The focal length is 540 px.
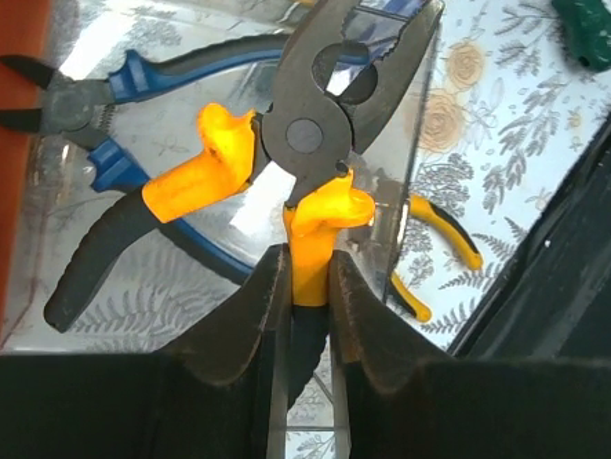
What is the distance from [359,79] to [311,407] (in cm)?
28.1

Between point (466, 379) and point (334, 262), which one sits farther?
point (334, 262)

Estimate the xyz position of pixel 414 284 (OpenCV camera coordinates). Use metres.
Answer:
(0.073, 0.037, 0.366)

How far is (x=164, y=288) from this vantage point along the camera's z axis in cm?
32.2

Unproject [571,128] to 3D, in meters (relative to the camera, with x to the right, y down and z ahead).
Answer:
(0.190, -0.072, 0.378)

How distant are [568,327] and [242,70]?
1.001ft

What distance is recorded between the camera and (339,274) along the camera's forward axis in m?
0.120

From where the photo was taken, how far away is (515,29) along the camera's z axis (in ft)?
1.152

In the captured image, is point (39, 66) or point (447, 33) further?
point (447, 33)

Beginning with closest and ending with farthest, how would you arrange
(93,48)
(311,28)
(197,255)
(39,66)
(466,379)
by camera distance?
(466,379) → (311,28) → (39,66) → (197,255) → (93,48)

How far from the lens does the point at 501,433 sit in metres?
0.031

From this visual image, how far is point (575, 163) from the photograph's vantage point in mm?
384

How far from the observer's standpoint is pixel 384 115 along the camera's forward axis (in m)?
0.126

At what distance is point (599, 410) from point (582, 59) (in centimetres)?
38.2

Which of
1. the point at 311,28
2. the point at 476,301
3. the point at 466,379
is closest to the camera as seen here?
the point at 466,379

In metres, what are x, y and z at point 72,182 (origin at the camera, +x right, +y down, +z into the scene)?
(-0.128, -0.026, 0.297)

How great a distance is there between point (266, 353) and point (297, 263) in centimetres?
5.5

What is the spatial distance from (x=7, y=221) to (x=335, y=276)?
16.0 centimetres

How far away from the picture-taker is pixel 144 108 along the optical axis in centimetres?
29.9

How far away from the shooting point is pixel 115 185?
207 mm

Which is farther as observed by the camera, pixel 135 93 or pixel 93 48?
pixel 93 48

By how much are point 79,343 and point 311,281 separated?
227 mm

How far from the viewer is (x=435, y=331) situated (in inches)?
14.84
